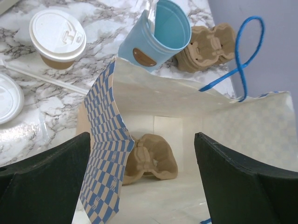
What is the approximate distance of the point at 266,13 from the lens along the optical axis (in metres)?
0.544

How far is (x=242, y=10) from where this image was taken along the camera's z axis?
60.1 centimetres

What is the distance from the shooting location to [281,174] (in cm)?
6.6

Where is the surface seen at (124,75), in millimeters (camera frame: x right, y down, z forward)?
(-26, -39, 185)

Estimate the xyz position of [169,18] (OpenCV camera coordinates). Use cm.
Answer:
(4.2, -20.7, 39.2)

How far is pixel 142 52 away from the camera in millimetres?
369

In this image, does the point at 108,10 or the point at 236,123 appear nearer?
the point at 236,123

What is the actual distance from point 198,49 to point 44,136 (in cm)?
44.4

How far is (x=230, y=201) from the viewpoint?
0.084m

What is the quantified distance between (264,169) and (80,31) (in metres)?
0.337

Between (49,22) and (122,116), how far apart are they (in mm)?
233

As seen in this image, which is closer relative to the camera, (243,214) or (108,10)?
(243,214)

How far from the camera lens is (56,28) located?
302mm

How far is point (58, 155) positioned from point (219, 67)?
2.058 feet

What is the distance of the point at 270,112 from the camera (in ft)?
0.950

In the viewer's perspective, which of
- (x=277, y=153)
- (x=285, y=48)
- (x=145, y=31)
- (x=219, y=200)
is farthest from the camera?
(x=285, y=48)

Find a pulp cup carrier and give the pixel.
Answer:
(151, 156)

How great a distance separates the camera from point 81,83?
40.5 centimetres
